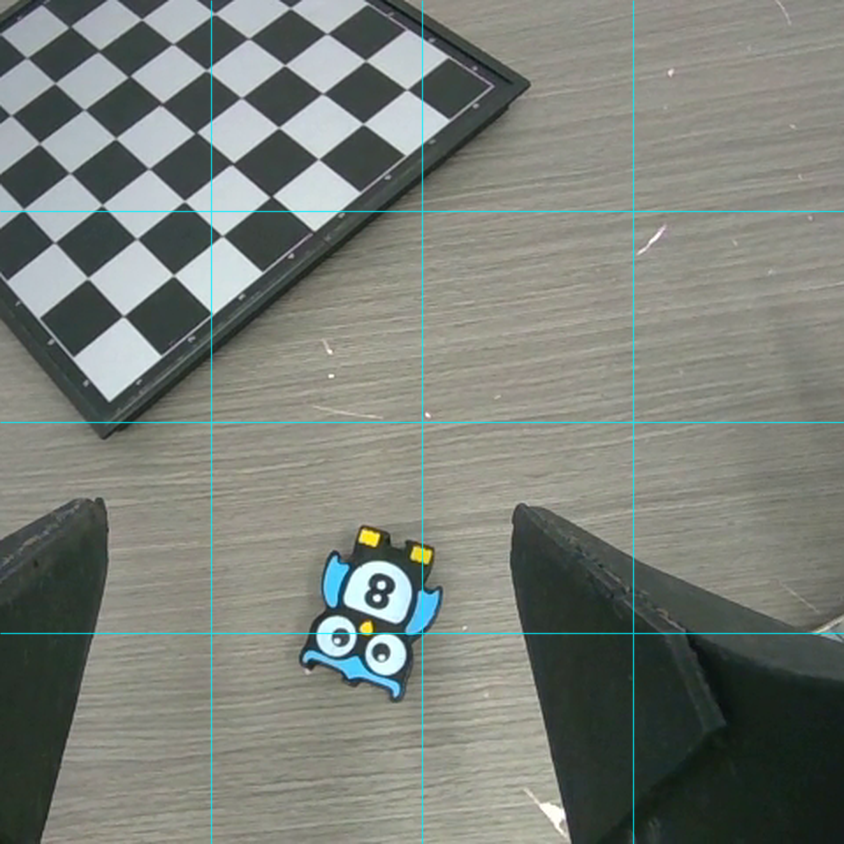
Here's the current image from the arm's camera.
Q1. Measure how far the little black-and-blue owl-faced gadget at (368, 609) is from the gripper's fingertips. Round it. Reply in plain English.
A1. Straight-line range from the fingertips to the little black-and-blue owl-faced gadget at (368, 609): 20 centimetres.

